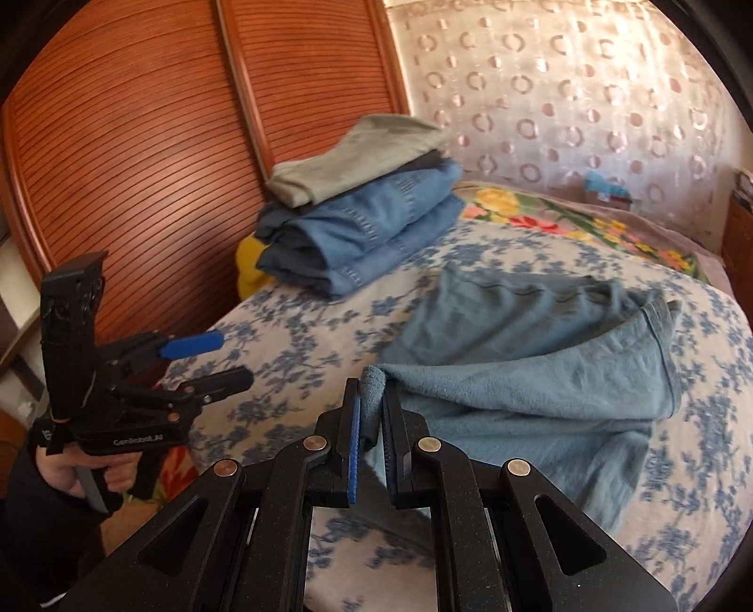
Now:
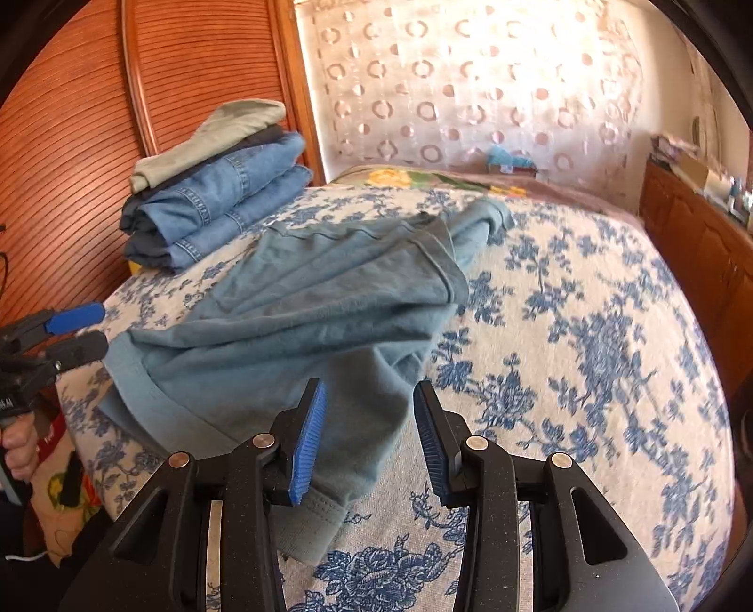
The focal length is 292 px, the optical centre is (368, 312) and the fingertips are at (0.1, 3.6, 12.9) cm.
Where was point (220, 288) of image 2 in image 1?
[409, 334]
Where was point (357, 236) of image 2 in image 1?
[544, 298]
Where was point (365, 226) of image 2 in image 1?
[542, 283]
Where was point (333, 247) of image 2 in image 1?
[526, 308]
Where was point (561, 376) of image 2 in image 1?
[688, 450]
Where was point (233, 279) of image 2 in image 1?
[422, 326]
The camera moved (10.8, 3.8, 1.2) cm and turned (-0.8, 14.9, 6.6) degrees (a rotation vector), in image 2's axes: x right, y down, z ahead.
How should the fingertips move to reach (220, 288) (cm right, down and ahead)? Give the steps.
Same point in image 1: (409, 334)
Lens distortion: too large to triangulate
Depth ≈ 24.3 cm
Right of the camera ≈ -13.6 cm
Down from the camera ≈ -2.2 cm
Offset = (right, down, depth) − fingertips = (-13.6, -2.2, 24.3) − (0.1, 3.6, 12.9) = (-13.7, -5.8, 11.4) cm
Would the fingertips close on that exact spot? no
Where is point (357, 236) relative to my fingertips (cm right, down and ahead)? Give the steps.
Same point in image 1: (544, 298)
Lens distortion: too large to triangulate
Depth ≈ 26.3 cm
Right of the camera ≈ -1.0 cm
Down from the camera ≈ -7.0 cm
Offset = (right, down, depth) − fingertips = (-1.0, -7.0, 26.3) − (0.1, 3.6, 12.9) = (-1.1, -10.6, 13.4) cm
Would the fingertips close on that exact spot? no
